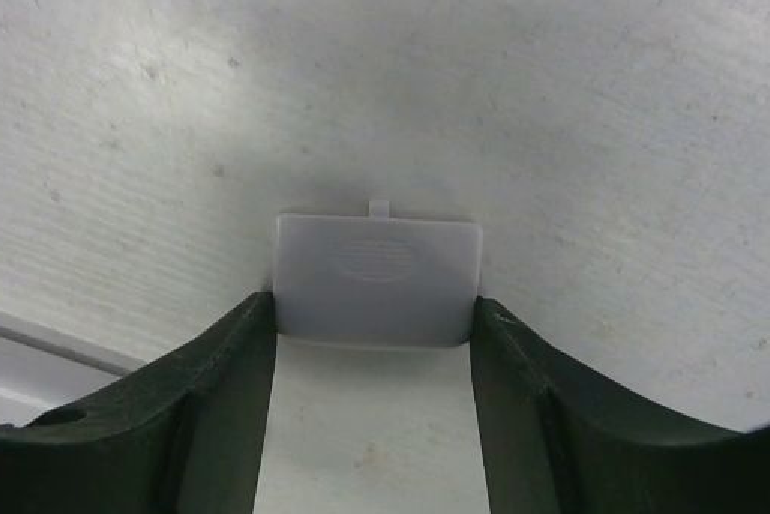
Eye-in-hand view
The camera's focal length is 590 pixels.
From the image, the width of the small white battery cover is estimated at 0.048 m.
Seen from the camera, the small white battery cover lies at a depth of 0.140 m.
